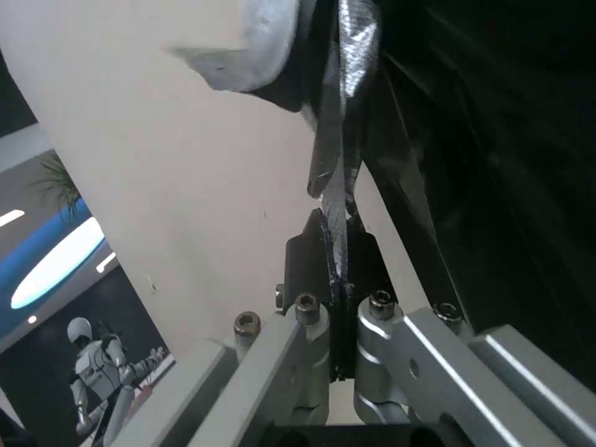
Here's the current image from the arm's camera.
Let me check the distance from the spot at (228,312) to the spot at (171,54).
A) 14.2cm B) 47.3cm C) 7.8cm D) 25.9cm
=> B
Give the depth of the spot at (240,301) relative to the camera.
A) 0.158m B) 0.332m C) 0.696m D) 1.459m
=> C
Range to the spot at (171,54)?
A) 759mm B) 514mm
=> B
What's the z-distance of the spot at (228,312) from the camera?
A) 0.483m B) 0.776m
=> B
